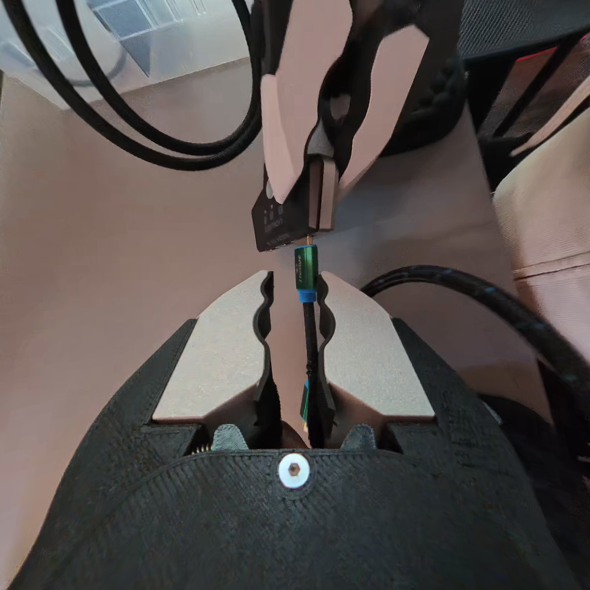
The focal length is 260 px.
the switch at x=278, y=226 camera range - 16.2 cm
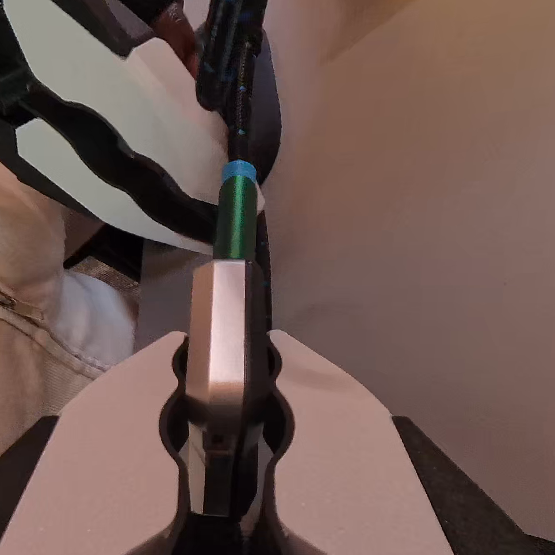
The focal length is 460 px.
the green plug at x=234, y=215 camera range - 12.5 cm
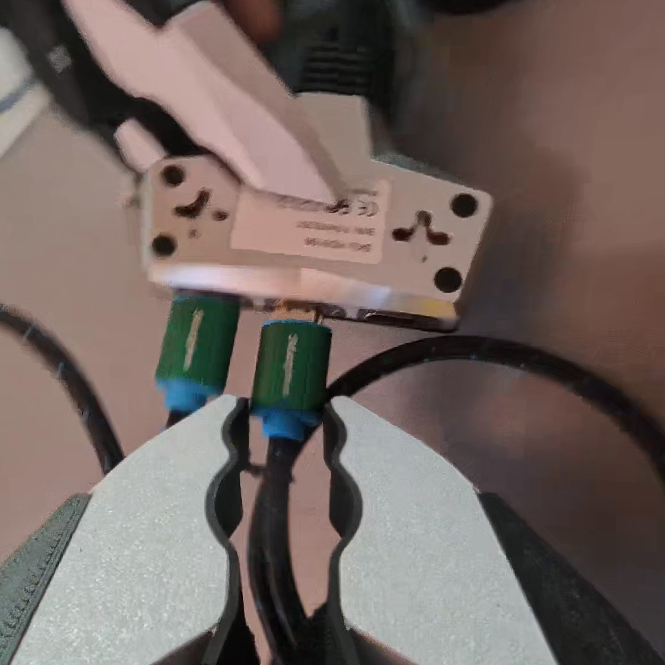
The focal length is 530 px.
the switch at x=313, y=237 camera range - 15.4 cm
